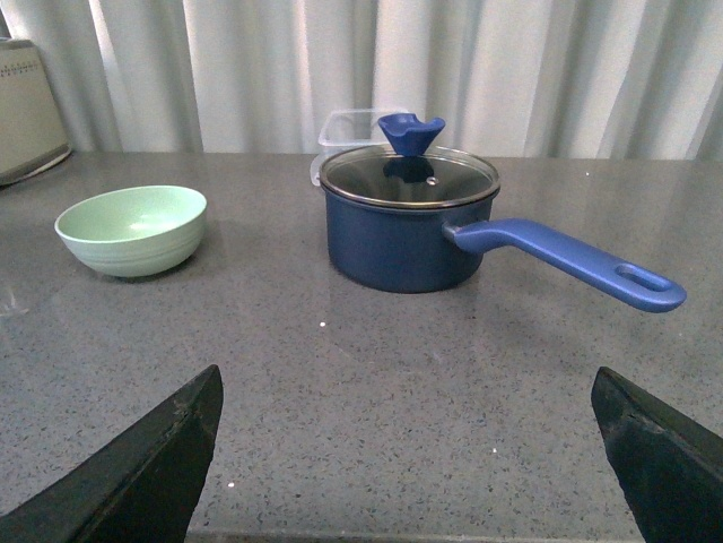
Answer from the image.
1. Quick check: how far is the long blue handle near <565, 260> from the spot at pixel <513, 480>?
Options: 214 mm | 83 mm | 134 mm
134 mm
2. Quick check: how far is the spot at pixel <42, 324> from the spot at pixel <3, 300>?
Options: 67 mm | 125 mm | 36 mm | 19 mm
67 mm
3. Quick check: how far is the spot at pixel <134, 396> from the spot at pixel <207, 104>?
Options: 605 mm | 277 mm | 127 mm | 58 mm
605 mm
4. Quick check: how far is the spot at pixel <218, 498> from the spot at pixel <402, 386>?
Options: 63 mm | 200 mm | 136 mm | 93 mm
136 mm
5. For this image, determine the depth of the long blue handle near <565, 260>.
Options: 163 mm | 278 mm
278 mm
